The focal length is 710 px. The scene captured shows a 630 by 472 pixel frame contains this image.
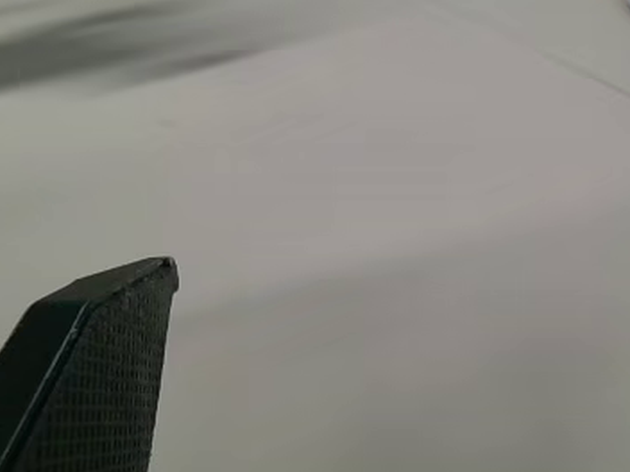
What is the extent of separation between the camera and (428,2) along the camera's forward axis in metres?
0.440

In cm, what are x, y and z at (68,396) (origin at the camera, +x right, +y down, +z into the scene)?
(-2.3, 1.5, 6.7)

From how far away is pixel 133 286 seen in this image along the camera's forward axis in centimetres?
8.7

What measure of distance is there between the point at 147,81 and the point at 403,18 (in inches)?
6.44

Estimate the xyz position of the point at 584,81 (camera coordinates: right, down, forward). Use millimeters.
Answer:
(134, -77, 344)

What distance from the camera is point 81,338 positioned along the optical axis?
0.071 metres

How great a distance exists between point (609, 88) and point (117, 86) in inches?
9.16

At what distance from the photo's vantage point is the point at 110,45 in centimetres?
36.5

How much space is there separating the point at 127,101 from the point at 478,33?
7.93 inches

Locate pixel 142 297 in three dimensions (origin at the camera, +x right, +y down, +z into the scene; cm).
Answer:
(-2.1, 0.8, 9.0)

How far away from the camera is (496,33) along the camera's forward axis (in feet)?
1.312

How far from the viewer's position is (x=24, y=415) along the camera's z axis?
6.2cm

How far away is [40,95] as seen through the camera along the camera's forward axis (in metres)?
0.318

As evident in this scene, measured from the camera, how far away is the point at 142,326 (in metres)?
0.090

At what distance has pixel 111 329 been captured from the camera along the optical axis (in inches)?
3.08

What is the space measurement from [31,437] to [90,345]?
0.013 metres
